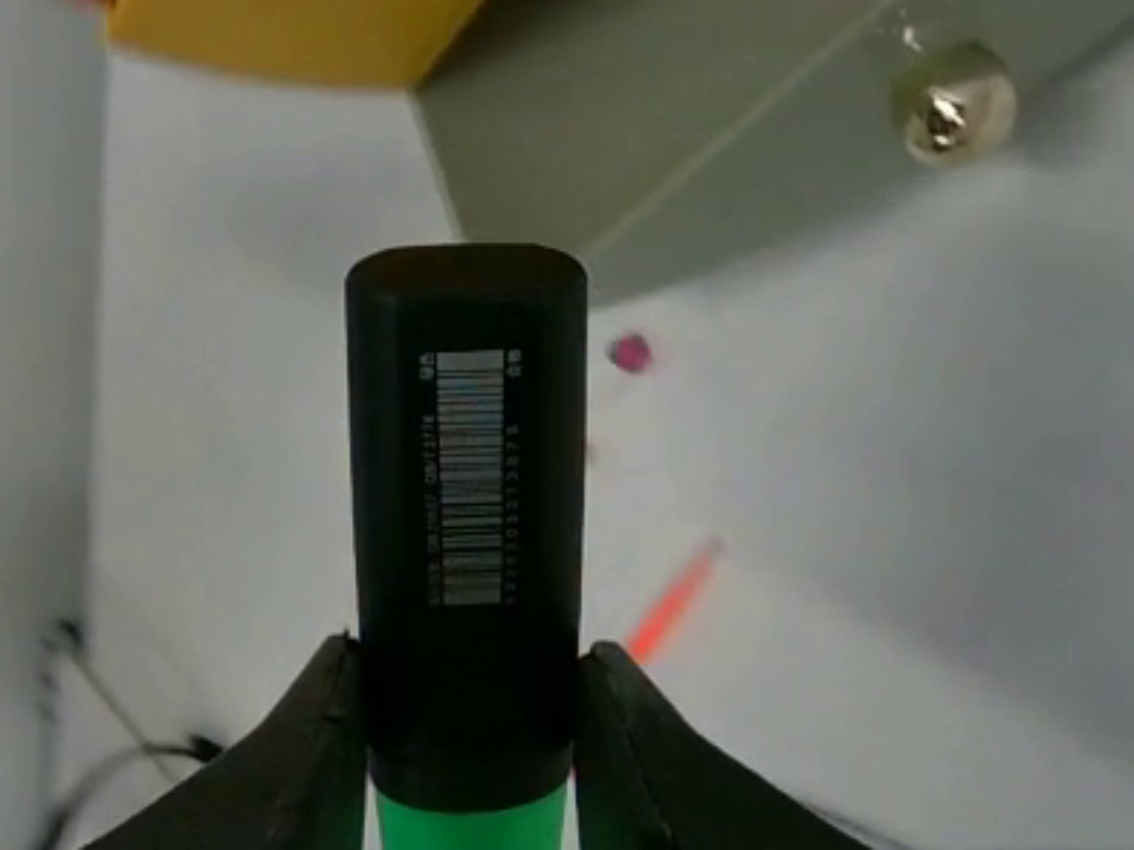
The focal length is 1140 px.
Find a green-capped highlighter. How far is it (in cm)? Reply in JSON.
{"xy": [467, 333], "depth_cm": 11.7}
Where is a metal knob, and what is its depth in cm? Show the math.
Position in the image: (956, 96)
Edge pixels: (938, 53), (974, 160)
Span in the image = √((974 − 938)² + (160 − 53)²) = 113 px
Real span ≈ 2.1 cm
Depth = focal length × real span / span in the image = 1140 × 2.1 / 113 = 21.2 cm
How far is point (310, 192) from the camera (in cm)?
51.2
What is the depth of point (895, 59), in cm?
20.8
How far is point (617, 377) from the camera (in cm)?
37.8
